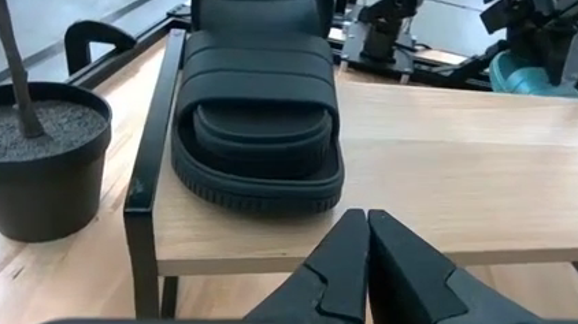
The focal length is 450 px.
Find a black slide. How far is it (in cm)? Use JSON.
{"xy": [255, 123], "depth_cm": 22.4}
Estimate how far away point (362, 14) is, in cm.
76.8
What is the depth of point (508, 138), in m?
0.34
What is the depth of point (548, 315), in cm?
40.6
